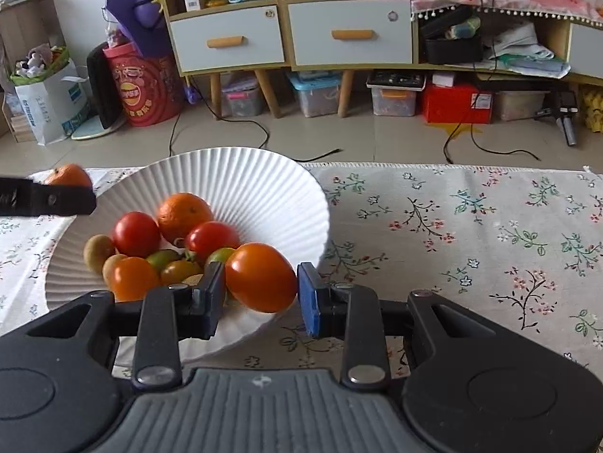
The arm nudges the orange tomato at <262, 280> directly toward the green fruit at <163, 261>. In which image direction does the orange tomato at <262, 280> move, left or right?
left
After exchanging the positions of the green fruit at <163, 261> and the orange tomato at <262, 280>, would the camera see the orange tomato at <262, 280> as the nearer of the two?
no
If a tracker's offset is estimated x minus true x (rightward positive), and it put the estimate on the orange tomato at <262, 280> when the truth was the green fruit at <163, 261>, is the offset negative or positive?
positive
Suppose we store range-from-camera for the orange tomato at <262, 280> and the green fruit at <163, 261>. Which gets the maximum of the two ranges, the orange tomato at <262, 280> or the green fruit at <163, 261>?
the green fruit
